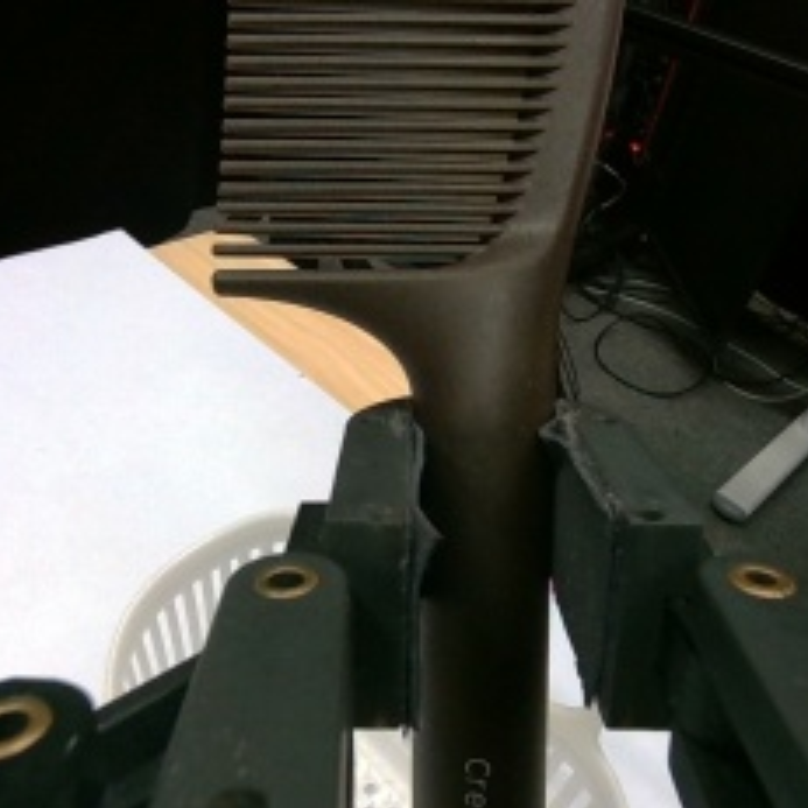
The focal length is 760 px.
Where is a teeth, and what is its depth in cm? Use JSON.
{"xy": [386, 117], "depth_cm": 8.1}
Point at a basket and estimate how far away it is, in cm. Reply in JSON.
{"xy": [169, 617], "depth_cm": 21.9}
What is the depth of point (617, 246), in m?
1.975
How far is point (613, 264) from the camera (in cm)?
200.9
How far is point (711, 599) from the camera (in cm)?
6.5
